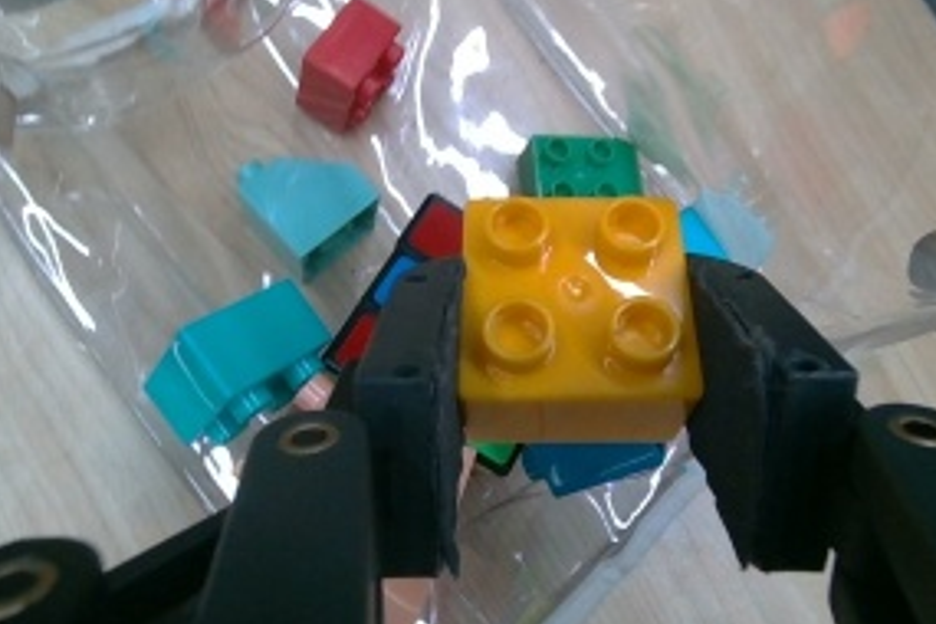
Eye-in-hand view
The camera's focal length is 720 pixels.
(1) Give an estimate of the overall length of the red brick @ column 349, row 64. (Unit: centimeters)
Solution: approx. 4.1cm
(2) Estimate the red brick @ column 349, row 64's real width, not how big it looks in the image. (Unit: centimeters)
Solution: approx. 2.6cm
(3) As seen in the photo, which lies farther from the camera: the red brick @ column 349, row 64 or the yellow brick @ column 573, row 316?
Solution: the red brick
